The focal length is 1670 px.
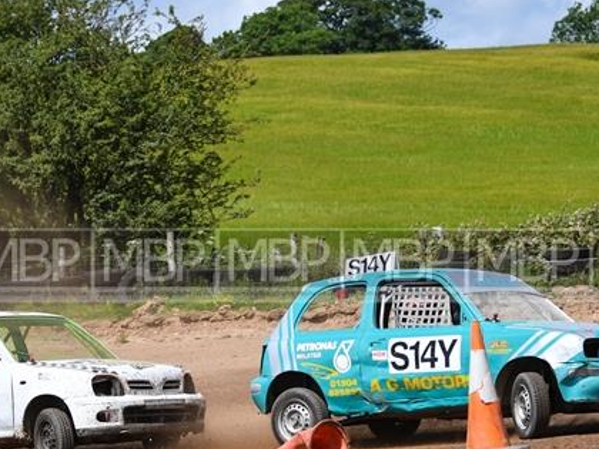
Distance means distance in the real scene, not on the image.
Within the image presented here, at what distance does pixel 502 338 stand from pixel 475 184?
37.3 meters

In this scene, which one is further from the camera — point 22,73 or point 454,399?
point 22,73

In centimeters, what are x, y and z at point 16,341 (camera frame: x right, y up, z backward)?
(-283, -117, -1668)

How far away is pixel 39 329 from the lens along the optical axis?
18693 millimetres

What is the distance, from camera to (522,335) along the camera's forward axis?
14802 millimetres

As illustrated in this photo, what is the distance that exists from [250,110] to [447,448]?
2181 inches

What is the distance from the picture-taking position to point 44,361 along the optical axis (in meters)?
16.2

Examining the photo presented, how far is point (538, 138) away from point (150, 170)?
114 ft

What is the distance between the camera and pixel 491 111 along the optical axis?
69484 millimetres

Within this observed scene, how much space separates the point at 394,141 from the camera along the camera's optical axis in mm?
62609

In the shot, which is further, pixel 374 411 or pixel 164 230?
pixel 164 230

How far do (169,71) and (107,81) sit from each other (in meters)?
1.50

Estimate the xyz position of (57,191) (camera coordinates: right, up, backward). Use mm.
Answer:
(-4325, 587, -29880)

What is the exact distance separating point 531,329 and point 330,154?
45.0m

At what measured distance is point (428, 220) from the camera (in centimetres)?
4306

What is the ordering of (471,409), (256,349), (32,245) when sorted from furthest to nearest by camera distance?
1. (32,245)
2. (256,349)
3. (471,409)

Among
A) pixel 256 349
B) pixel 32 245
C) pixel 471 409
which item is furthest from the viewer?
pixel 32 245

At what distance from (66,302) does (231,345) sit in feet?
12.6

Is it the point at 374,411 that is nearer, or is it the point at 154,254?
the point at 374,411

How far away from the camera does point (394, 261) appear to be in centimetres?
1629

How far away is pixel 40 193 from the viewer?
2969 cm

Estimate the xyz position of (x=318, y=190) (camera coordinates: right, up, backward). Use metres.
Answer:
(0.60, 1.06, -51.99)

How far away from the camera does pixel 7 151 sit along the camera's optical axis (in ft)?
98.9
